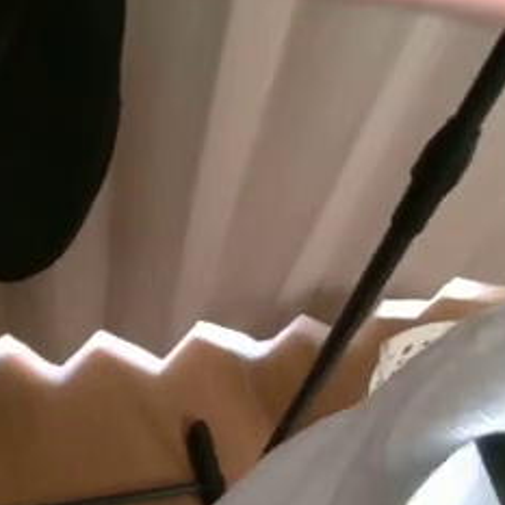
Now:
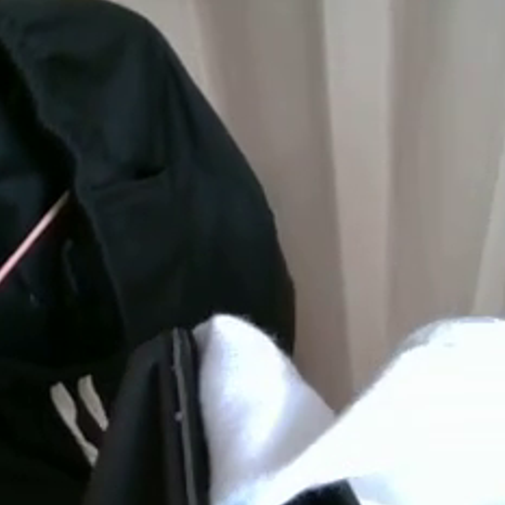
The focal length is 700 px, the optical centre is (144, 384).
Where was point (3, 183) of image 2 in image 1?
out of view
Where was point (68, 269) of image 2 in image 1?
out of view
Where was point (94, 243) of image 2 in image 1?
out of view
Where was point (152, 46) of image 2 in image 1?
out of view
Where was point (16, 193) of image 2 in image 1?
out of view
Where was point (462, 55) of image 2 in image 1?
out of view
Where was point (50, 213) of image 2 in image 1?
out of view
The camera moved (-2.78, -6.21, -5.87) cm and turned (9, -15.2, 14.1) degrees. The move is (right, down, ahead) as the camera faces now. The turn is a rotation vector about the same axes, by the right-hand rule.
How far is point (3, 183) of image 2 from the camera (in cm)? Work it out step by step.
Same point in image 1: out of view, so can't triangulate
Estimated depth: about 41.9 cm
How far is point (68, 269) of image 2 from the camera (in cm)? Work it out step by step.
Same point in image 1: out of view, so can't triangulate
Estimated depth: about 43.9 cm
